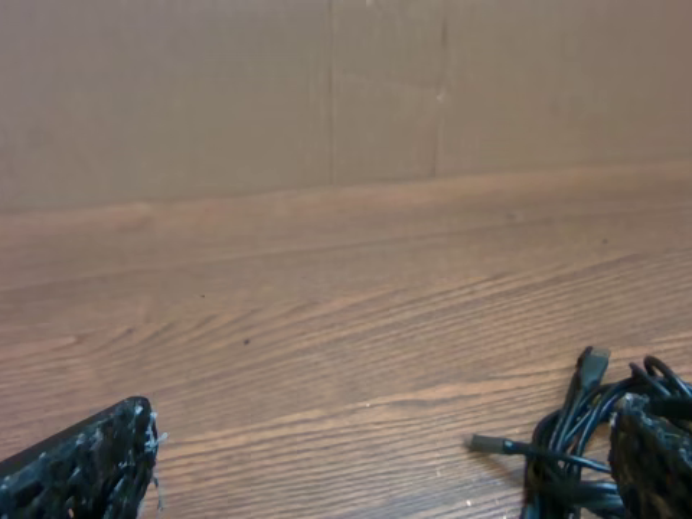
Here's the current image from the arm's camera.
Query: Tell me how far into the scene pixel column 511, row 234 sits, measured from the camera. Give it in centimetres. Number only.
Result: 51
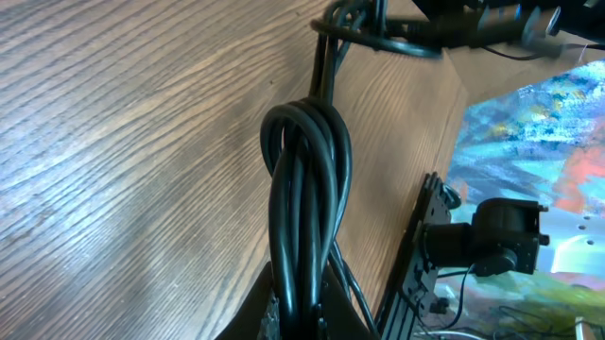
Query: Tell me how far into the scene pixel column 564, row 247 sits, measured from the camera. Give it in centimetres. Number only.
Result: 33
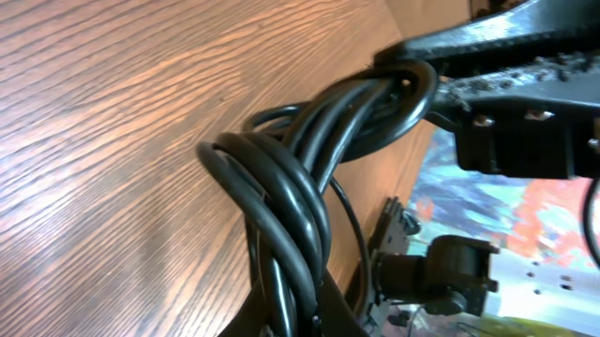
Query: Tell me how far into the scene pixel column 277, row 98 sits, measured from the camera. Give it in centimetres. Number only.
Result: 40
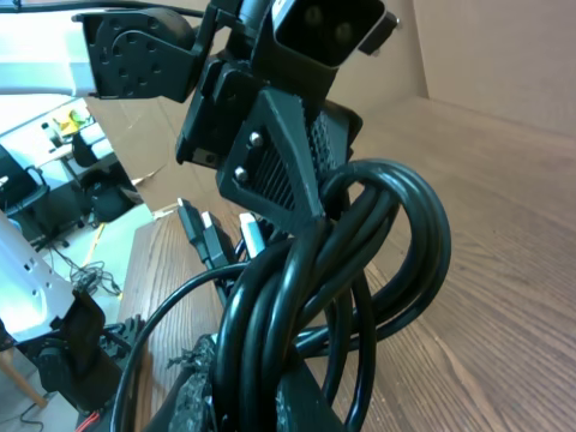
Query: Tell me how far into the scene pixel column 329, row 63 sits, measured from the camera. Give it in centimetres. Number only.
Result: 20
